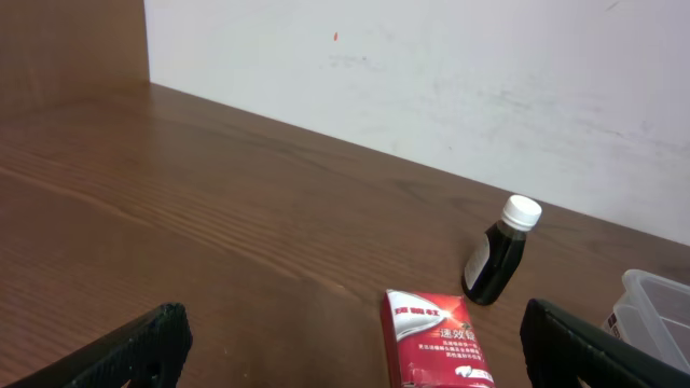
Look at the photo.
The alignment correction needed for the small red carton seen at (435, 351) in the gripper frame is 6.3 centimeters to the right and 13.8 centimeters down.
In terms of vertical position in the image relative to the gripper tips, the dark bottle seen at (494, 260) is further up.
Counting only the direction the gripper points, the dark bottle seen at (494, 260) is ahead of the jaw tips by 19.9 centimeters.
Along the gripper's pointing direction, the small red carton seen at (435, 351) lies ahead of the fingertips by 10.4 centimeters.
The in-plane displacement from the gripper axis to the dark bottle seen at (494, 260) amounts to 13.9 centimeters to the right and 12.9 centimeters down.
